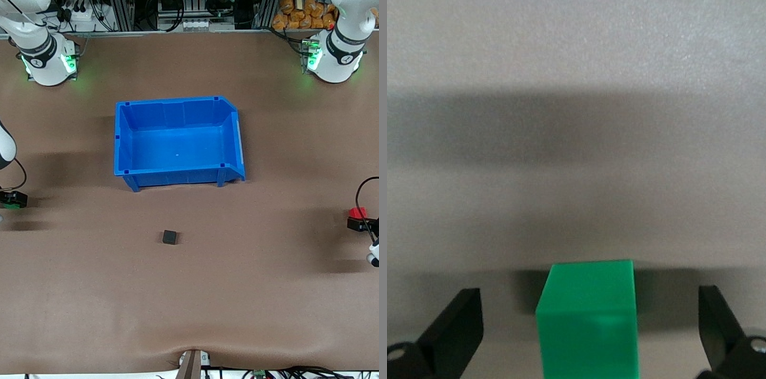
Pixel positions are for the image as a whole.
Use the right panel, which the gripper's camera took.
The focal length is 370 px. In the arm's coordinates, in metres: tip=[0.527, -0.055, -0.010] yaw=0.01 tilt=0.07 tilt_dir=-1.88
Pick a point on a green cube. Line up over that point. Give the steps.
Green cube: at (590, 334)
Where the gripper would land: (590, 293)
Offset right in the image: about 0.002 m
Offset up in the image: about 0.005 m (measured in the arm's xy plane; from this camera angle, the point appears below the landing spot)
Image right, in the arm's axes = (cos(yaw), sin(yaw)) = (cos(0.01), sin(0.01)) = (1.000, 0.010)
Image up, in the arm's axes = (-sin(yaw), cos(yaw)) = (-0.010, 1.000)
Move = offset right * image right + offset up * image up = 0.002 * (1.000, 0.010) + 0.005 * (-0.010, 1.000) = (0.002, 0.005) m
Goal = tip + move = (0.527, -0.055) + (0.002, 0.005) = (0.529, -0.050) m
Distance to move = sqrt(0.002^2 + 0.005^2) = 0.005 m
Lined up before the move (within 0.02 m)? 0.005 < 0.02, so yes
